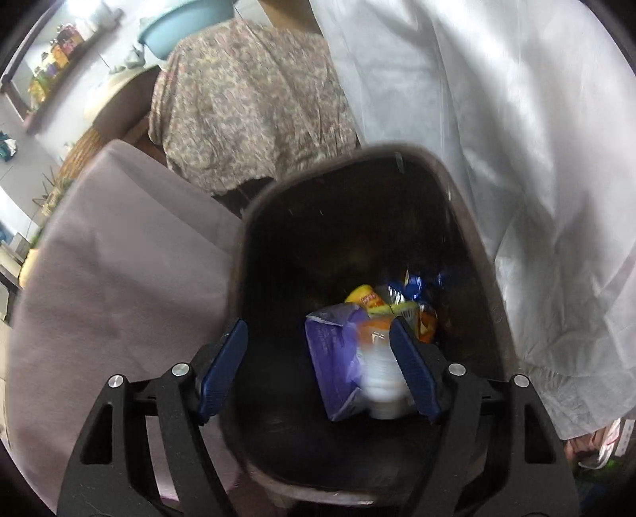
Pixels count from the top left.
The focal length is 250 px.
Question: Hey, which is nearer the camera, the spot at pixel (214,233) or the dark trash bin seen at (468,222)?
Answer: The dark trash bin seen at (468,222).

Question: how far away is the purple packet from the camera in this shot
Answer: 284mm.

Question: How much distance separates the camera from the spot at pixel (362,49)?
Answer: 262mm.

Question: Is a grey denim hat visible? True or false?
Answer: False.

